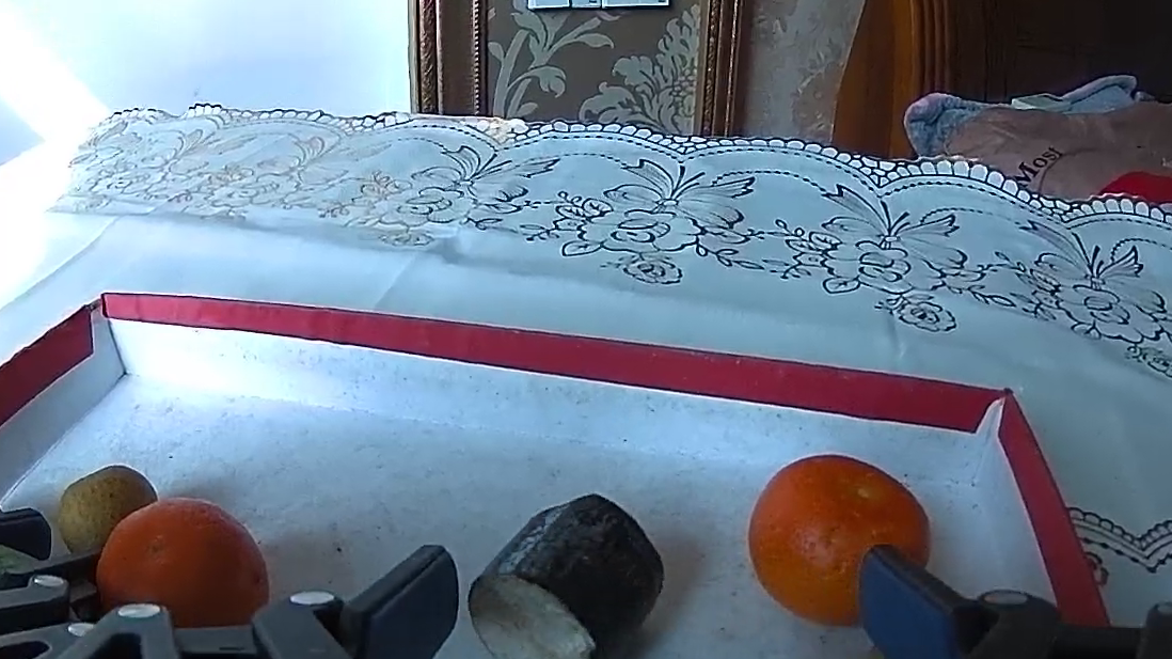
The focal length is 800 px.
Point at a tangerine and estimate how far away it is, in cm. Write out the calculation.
Pixel: (832, 536)
Opposite edges: (766, 592), (897, 479)
Apparent size = sqrt((897 - 766)^2 + (592 - 479)^2) = 173 px
Real size: about 4.1 cm
Distance from the camera = focal length * real size / apparent size = 800 * 4.1 / 173 = 19.0 cm
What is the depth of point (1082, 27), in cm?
122.4
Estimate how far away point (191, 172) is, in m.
0.456
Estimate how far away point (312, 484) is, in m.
0.217
